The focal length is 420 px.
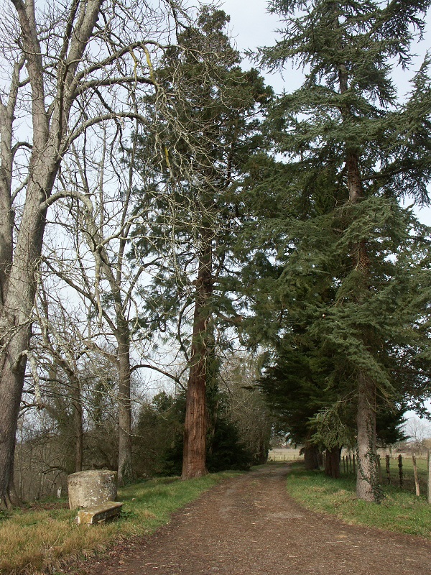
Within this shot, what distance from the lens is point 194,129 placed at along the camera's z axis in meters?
11.2

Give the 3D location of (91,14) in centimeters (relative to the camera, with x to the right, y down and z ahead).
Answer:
(-232, -511, 794)

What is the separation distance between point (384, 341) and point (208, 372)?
6230 millimetres

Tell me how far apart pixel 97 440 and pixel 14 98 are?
18382mm

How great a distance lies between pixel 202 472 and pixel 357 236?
9.71 meters

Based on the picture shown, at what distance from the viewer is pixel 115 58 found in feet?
25.2

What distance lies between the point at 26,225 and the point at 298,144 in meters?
7.24

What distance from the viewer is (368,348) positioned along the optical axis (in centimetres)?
1004

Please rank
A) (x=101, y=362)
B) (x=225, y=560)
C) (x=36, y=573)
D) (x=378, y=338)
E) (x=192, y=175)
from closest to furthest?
(x=36, y=573)
(x=225, y=560)
(x=101, y=362)
(x=192, y=175)
(x=378, y=338)

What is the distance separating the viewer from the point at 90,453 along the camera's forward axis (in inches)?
873

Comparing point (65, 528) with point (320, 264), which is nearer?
point (65, 528)

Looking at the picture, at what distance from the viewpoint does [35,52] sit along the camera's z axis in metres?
7.46

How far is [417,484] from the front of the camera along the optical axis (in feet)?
34.2

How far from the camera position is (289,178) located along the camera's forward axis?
11.8 metres

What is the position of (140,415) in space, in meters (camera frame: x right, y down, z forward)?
(-4.23, 7.19, 23.91)

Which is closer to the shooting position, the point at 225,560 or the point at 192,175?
the point at 225,560

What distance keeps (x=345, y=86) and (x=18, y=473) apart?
36.7 meters

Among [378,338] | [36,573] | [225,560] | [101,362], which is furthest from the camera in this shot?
[378,338]

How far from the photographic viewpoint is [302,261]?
395 inches

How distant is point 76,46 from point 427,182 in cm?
939

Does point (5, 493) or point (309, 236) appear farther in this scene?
point (309, 236)

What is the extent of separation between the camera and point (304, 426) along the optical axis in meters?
17.0

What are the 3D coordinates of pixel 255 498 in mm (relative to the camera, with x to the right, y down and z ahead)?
(1041, 5503, 11062)
